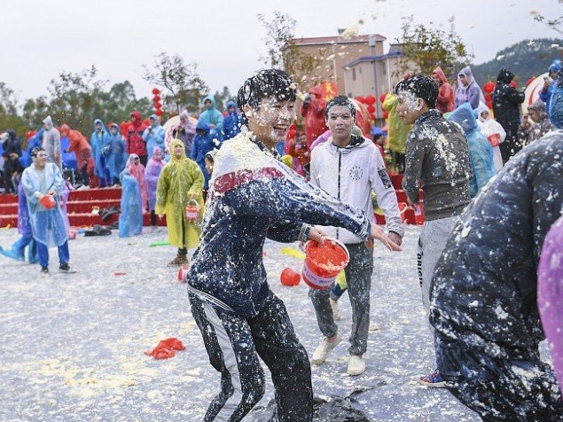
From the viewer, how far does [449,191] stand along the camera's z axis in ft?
15.4

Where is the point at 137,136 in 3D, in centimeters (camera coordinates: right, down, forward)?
(-357, -184, 1721)

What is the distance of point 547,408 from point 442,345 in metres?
0.35

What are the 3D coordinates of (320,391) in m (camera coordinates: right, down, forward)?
(0.27, 1.26, 4.80)

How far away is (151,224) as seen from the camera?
1502 centimetres

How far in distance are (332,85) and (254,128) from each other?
927 centimetres

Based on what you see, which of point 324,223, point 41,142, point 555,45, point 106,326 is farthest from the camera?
point 41,142

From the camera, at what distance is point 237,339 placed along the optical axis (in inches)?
128

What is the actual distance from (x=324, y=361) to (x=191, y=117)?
33.3ft

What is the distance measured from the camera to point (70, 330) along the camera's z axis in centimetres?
711

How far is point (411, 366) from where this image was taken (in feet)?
17.1

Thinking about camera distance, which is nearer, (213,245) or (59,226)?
(213,245)

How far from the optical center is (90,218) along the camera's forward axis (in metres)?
16.1

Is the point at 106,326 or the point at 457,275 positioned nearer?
the point at 457,275

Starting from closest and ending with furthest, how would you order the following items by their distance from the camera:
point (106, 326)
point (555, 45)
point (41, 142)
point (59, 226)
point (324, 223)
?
point (324, 223)
point (555, 45)
point (106, 326)
point (59, 226)
point (41, 142)

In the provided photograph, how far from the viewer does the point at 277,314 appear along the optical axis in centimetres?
342

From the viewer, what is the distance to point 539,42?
13.6ft

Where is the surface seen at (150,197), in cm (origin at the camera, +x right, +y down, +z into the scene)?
(-276, -29, 1454)

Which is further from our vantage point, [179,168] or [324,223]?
[179,168]

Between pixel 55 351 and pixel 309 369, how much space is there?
371 centimetres

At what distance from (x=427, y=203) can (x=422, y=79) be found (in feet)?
2.77

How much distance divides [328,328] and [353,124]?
5.26 feet

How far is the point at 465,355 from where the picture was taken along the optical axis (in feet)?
6.74
